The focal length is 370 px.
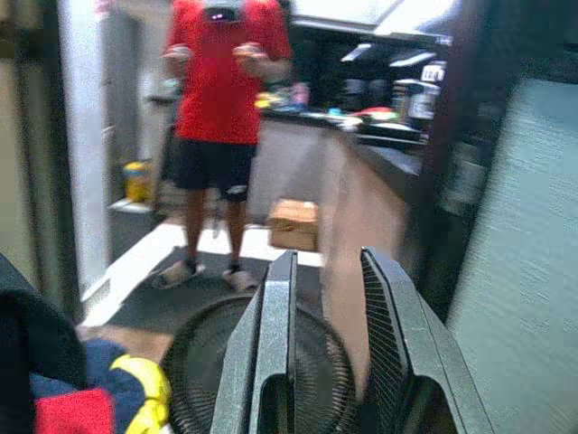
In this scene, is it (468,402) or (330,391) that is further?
(330,391)

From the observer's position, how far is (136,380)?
0.425m

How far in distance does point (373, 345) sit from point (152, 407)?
423mm

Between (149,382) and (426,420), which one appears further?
(149,382)

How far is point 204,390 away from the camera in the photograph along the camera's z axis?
58.9 centimetres

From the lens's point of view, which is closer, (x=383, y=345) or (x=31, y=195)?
(x=383, y=345)

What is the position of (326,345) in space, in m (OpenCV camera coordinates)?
(0.056, 0.208, 0.578)

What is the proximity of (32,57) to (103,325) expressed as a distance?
86.3cm

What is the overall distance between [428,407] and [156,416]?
1.439 feet

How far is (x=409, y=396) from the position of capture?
0.070 metres

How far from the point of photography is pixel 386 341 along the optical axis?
7.9 centimetres

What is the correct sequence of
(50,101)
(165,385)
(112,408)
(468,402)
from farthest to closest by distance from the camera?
(50,101) → (165,385) → (112,408) → (468,402)

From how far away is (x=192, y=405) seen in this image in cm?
57.1

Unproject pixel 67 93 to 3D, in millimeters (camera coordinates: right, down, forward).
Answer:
(-652, -352, 1050)

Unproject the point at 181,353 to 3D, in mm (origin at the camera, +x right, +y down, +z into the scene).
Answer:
(-169, 217, 564)

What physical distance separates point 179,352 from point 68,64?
3.074ft

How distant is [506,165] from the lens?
36.6 centimetres

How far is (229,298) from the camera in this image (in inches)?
22.43

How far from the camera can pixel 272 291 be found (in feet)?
0.277

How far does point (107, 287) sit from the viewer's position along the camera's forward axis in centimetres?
143.2

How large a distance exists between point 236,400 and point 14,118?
1.194 meters

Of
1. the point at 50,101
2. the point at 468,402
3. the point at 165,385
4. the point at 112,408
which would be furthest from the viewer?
the point at 50,101

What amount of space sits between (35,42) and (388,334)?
123.2 cm
